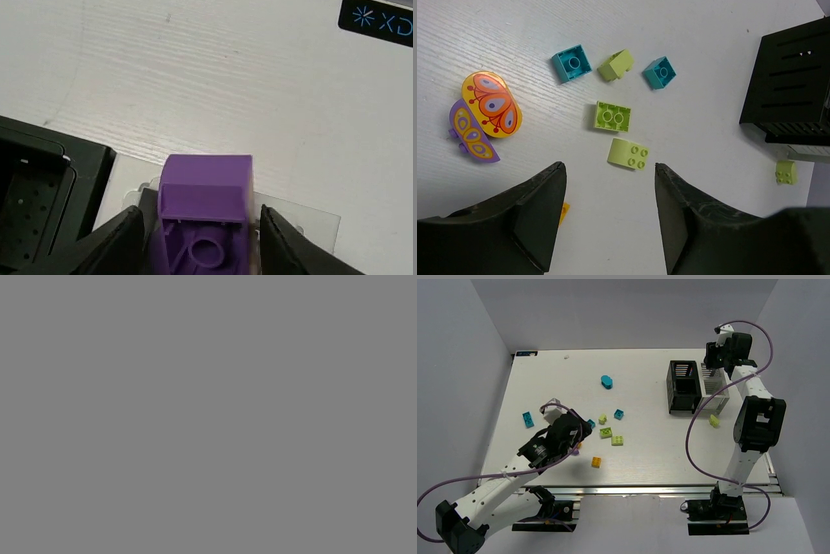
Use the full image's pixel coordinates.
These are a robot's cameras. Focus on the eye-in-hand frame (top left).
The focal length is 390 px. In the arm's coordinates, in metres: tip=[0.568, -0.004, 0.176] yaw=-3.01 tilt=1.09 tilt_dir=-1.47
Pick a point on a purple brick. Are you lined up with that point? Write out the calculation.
Purple brick: at (207, 192)
Where the gripper would land if lowered vertically: (200, 216)
Gap right in the picture ≈ 0.002 m
Gap up in the picture ≈ 0.007 m
Picture right, in the arm's axes = (cos(yaw), sin(yaw)) = (cos(-3.01), sin(-3.01)) = (-0.991, -0.131)
Picture up, in the arm's axes = (-sin(yaw), cos(yaw)) = (0.131, -0.991)
Move = gap right × picture right + gap up × picture up = 0.002 × (-0.991, -0.131) + 0.007 × (0.131, -0.991) = (-0.001, -0.007) m
New position = tip + move = (0.568, -0.004) + (-0.001, -0.007) = (0.567, -0.011) m
Distance to move = √((-0.001)² + (-0.007)²) = 0.007 m
Lined up (within 0.02 m)? 0.007 < 0.02, so yes
